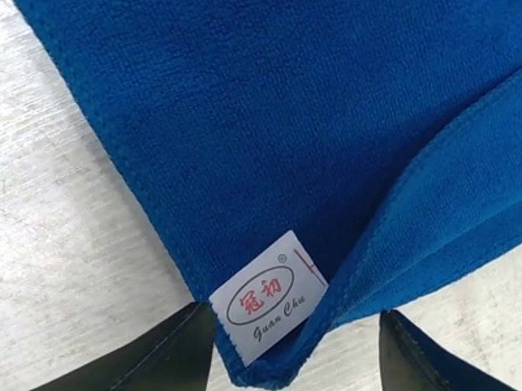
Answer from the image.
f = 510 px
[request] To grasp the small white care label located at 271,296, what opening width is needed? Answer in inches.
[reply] 1.3 inches
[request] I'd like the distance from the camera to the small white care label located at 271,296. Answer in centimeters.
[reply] 15.9 centimeters
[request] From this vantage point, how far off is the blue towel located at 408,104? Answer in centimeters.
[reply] 15.4 centimeters
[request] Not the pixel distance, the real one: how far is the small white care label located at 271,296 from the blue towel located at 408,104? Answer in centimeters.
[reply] 7.1 centimeters
